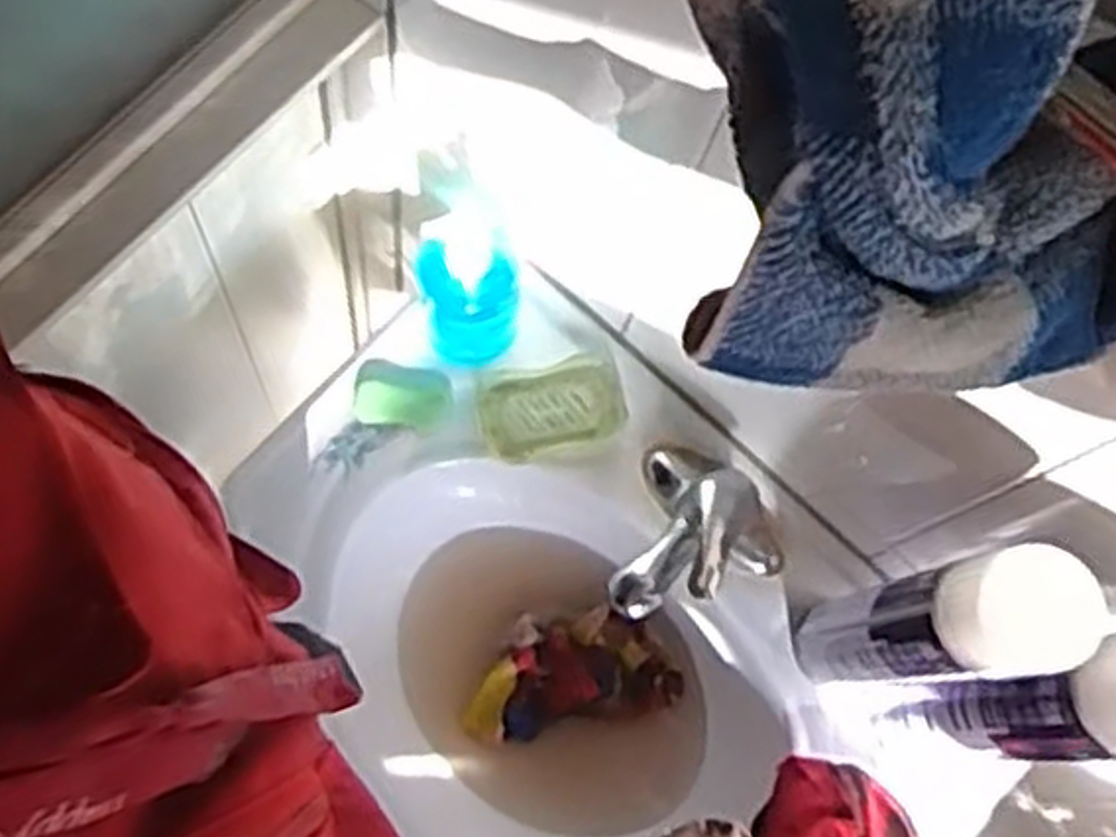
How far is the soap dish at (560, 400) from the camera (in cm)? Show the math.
Opposite edges: (478, 424), (624, 392)
Physical size ≈ 11.6 cm
Size in pixels = √((624 - 478)² + (424 - 392)²) = 149 px
Focal length ≈ 1290 px
Distance = focal length · physical size / size in pixels = 1290 · 11.6 / 149 = 100.4 cm
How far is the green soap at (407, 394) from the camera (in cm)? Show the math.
Opposite edges: (353, 394), (452, 394)
Physical size ≈ 7.6 cm
Size in pixels = 452 - 353 = 99 px
Distance = focal length · physical size / size in pixels = 1290 · 7.6 / 99 = 99.0 cm
